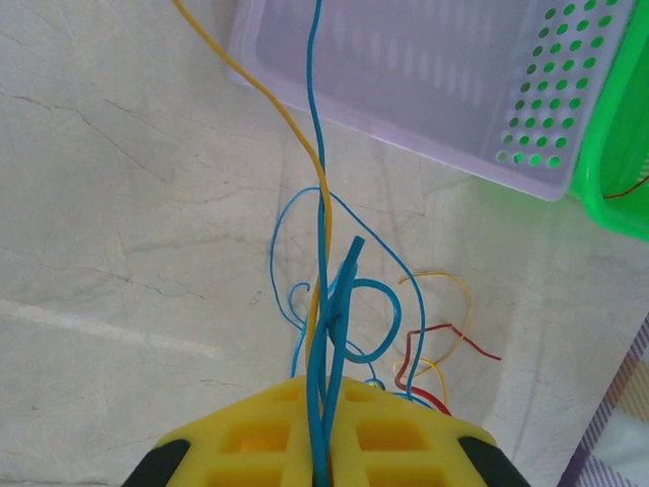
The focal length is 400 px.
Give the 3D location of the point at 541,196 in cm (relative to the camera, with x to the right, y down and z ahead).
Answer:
(15.8, -3.4, 28.0)

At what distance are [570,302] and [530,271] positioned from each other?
10.2 centimetres

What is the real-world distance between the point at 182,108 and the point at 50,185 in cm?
8.6

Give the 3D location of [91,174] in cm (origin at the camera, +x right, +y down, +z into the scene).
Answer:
(-13.2, -4.1, 22.9)

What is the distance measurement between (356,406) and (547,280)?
0.454m

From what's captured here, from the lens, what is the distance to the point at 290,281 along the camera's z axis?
305 mm

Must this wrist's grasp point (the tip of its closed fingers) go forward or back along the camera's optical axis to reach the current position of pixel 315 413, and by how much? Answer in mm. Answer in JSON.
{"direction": "back", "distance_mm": 25}

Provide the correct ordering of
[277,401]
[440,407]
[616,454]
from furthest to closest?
1. [616,454]
2. [440,407]
3. [277,401]

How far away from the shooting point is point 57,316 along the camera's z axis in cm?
24.1

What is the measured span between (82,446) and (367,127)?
0.916 ft

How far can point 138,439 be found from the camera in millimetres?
285

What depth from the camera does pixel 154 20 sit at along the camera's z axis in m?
0.222

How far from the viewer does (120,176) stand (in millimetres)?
236

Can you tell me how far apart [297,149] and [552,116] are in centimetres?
19.8

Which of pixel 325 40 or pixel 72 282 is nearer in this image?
pixel 72 282

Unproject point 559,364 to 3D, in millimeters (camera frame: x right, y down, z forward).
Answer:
(311, 155, 510)

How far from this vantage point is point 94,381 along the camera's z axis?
0.261 m

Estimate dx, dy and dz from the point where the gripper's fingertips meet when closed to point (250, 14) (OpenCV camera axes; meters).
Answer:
(-0.030, -0.133, 0.076)

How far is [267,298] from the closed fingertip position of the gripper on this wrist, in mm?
211

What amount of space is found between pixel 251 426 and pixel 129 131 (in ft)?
0.700

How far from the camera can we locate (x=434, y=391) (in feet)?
1.358

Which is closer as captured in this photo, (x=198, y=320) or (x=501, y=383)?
(x=198, y=320)

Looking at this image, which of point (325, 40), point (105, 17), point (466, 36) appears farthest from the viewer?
point (466, 36)

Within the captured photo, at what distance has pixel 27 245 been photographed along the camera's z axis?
8.84 inches

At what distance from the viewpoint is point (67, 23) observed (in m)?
0.206

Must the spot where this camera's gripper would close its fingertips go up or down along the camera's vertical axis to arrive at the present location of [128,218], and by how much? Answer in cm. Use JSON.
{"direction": "up", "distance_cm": 5.1}

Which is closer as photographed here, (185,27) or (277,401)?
(277,401)
